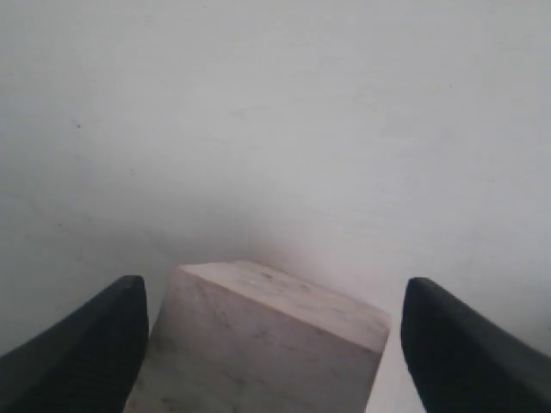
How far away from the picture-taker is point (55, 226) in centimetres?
20.3

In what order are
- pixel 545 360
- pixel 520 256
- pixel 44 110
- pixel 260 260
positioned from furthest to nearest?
pixel 44 110 → pixel 260 260 → pixel 520 256 → pixel 545 360

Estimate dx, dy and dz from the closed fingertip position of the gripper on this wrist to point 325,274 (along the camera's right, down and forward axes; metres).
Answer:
(0.020, 0.000, 0.041)

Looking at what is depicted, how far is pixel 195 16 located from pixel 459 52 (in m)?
0.112

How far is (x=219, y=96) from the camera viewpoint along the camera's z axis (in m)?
0.183

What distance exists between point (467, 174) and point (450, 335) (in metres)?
0.073

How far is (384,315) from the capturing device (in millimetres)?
144

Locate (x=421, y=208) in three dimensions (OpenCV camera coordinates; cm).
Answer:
(5.3, 0.6, 15.2)

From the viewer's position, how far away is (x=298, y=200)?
16.7 centimetres

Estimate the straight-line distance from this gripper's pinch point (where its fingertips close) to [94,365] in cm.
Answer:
4.9

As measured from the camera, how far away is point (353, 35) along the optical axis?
16.8 centimetres

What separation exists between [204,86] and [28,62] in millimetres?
102

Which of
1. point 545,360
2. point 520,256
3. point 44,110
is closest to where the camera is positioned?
point 545,360

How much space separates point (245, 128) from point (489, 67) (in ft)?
0.306

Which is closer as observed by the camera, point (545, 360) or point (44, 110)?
point (545, 360)

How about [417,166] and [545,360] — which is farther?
[417,166]

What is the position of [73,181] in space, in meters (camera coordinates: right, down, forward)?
(-0.095, -0.005, 0.202)

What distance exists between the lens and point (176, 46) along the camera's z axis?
192 millimetres

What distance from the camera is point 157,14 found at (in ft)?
0.648

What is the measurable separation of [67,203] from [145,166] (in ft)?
0.146

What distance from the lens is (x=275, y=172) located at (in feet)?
0.563

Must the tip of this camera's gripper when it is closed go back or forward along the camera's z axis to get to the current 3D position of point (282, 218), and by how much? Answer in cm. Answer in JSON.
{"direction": "forward", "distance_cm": 4.8}

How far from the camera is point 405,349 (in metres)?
0.119

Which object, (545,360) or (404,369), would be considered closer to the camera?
(545,360)

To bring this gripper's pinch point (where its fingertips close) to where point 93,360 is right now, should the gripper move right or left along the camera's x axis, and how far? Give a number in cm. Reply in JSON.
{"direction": "left", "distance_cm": 3.6}

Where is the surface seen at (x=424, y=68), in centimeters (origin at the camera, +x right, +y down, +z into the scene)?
(5.5, -4.5, 15.8)

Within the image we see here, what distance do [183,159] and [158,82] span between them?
3.9cm
